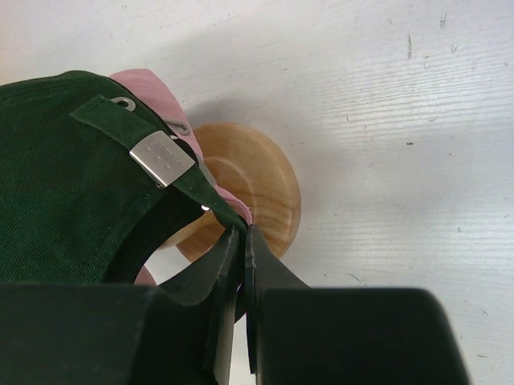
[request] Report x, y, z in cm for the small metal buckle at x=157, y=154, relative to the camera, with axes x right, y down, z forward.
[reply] -4.3, -1.9, 13.6
